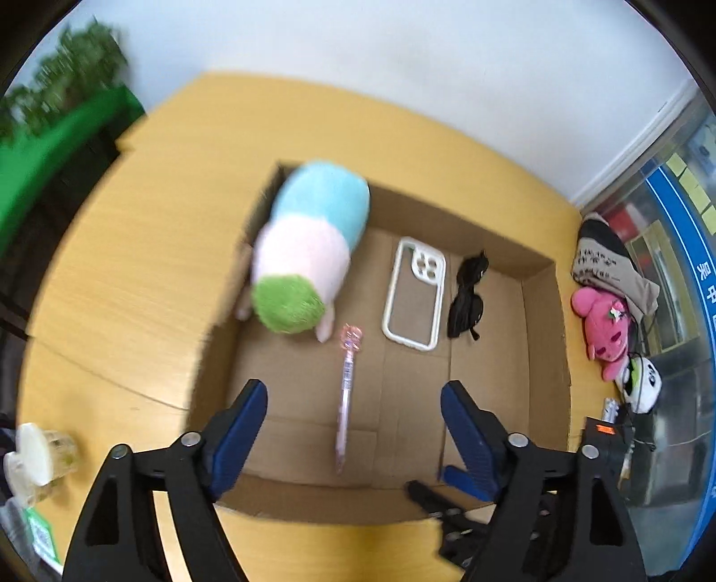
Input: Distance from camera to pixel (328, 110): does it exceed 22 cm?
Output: Yes
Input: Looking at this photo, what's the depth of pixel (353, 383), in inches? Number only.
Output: 11.6
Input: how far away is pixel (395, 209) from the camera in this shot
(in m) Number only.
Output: 0.338
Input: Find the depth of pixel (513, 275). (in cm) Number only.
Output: 42.7
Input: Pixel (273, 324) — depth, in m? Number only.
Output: 0.223
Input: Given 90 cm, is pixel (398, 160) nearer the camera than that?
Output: Yes
